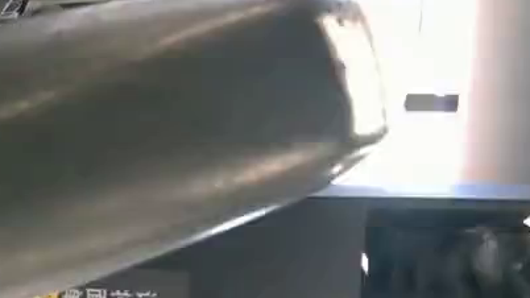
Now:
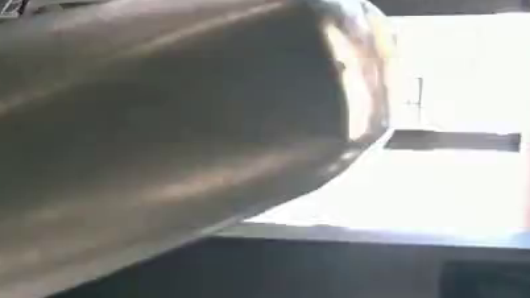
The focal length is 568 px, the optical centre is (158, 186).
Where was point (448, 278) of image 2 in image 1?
[372, 225]
